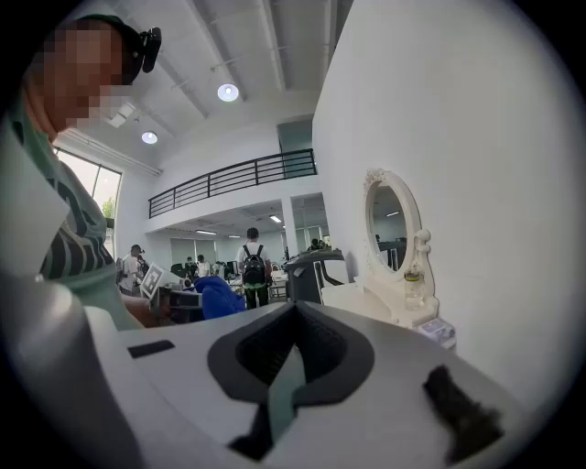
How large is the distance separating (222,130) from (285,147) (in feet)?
7.265

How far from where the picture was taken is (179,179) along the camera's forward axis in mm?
3683

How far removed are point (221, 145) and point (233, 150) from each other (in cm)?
56.6

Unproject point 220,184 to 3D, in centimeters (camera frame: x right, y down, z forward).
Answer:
(-208.9, -135.1, 348.9)

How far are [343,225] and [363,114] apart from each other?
49.18 inches

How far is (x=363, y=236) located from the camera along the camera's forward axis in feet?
3.418

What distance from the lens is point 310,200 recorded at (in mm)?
3417

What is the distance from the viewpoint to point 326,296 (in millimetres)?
1072

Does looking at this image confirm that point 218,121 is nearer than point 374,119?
No

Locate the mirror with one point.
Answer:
(387, 228)

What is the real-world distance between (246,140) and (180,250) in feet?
16.586

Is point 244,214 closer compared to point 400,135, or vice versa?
point 400,135

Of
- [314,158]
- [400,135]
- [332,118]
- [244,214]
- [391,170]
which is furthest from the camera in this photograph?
[244,214]

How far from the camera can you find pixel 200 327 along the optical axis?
0.191 ft

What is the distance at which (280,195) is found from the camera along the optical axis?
3.178 meters

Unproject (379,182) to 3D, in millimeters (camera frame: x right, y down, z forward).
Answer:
(530, -313, 761)

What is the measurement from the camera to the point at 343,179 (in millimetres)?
1429

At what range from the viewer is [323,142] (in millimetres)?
2014
